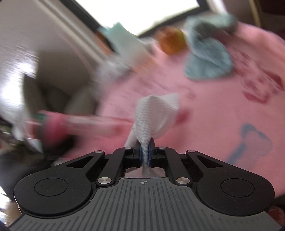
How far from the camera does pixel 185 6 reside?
0.393m

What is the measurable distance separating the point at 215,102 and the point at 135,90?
0.699 feet

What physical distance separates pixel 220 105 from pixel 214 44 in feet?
0.399

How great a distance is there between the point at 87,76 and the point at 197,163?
0.621 m

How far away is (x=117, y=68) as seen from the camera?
1.305 ft

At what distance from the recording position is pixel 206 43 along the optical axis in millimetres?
215

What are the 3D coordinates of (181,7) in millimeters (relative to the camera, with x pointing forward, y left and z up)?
(400, -150, 423)

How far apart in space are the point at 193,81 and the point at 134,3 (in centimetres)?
44.1

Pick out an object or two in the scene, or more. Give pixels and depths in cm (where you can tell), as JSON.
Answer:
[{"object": "pink bottle", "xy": [58, 122]}, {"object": "white textured cloth", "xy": [155, 113]}, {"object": "blue cloth", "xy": [208, 58], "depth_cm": 22.2}]

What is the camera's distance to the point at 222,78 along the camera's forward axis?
20.5cm

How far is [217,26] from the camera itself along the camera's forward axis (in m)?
0.220

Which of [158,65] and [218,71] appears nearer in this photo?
[218,71]

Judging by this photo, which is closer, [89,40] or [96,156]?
[96,156]

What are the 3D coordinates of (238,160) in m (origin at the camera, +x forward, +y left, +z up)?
(0.128, -0.118, -0.062)

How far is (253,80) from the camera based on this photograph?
0.535ft

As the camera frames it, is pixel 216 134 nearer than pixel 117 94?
Yes

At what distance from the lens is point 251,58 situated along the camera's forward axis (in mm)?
182

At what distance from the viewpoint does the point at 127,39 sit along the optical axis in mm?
283
